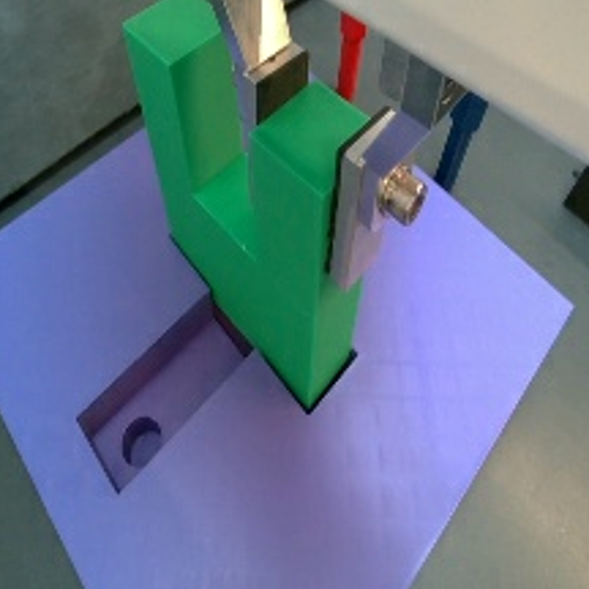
Input: If you measured from the camera, would point column 83, row 293 or point column 50, row 124 be closer?
Output: point column 83, row 293
Input: Camera distance of point column 481, row 541, in cm? Roughly is fine.
Output: 22 cm
Input: In this picture, how far from the camera is point column 481, row 505, in cm? Roughly is fine.
Output: 23 cm
Input: Need depth of point column 552, row 576 from the camera. Answer in cm. Roughly is fine.
Output: 22 cm
Input: Checking: how far is point column 541, row 574 from my camera right now, in cm? Roughly is fine.
Output: 22 cm
Input: From where this photo was taken, how far away is point column 164, row 396, in cm? Roughly is fine.
Output: 21 cm
Input: Give an estimate of the distance between point column 541, row 574 and point column 83, row 293. Answer in cm. Roughly is fine.
Output: 25 cm
Input: what's the real distance point column 481, row 505 to point column 50, row 124
Answer in cm. Roughly is fine.
Output: 34 cm
